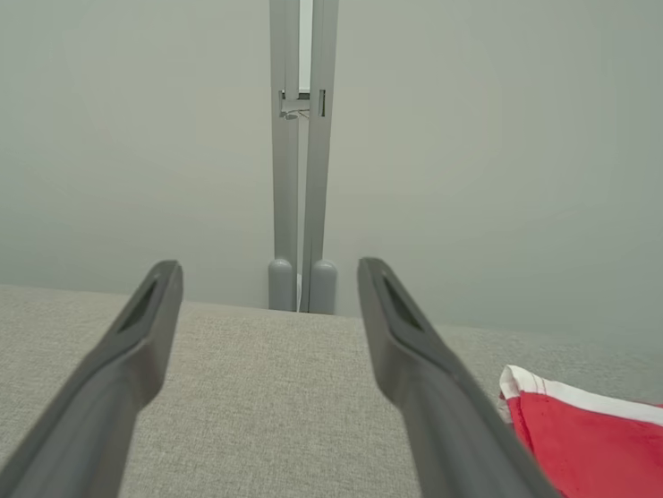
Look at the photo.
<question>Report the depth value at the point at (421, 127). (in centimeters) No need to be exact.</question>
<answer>The point at (421, 127) sits about 60 centimeters away.</answer>
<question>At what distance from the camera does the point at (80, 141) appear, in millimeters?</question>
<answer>That's 606 millimeters.</answer>
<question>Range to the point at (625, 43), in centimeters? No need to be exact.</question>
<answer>That's 54 centimeters.</answer>
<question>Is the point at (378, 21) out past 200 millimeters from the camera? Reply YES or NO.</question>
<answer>YES</answer>
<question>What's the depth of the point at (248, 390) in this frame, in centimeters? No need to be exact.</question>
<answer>31 centimeters or so.</answer>
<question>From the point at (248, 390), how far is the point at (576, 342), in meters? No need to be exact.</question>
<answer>0.28 meters or so.</answer>
